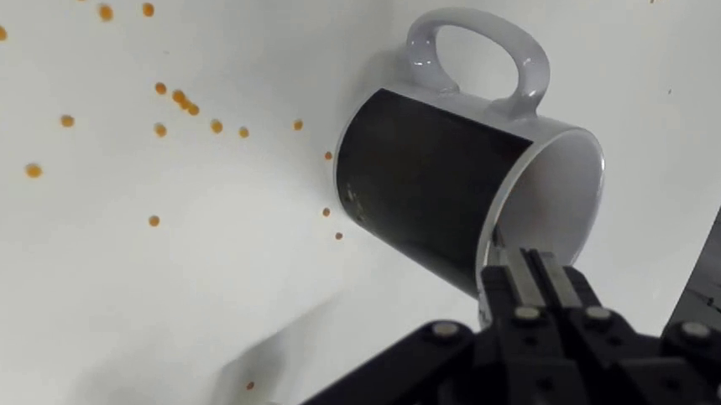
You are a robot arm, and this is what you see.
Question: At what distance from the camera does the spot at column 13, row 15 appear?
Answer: ~18.6 cm

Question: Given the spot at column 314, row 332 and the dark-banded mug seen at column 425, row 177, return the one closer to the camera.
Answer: The dark-banded mug seen at column 425, row 177

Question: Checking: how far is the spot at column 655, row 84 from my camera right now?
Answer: ~48.5 cm

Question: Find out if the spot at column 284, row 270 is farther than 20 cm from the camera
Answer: Yes

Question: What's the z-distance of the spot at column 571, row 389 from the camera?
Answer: ~9.0 cm

